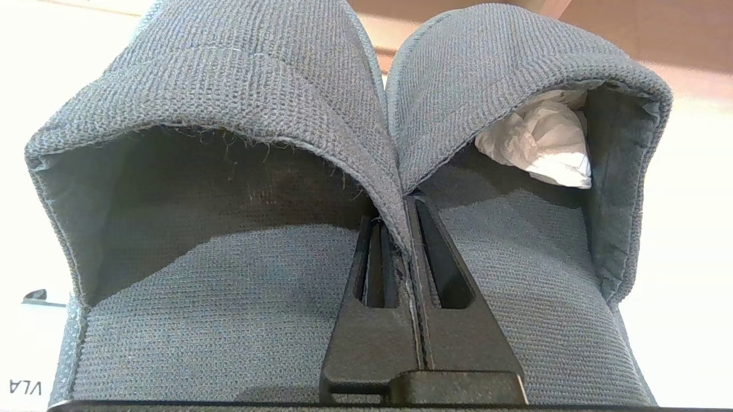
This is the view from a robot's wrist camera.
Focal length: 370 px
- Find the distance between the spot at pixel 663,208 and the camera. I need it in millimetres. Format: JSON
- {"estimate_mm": 671}
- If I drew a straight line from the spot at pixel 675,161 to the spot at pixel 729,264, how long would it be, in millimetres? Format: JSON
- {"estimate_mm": 205}
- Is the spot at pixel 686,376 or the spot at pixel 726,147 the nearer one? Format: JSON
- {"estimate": "spot at pixel 686,376"}
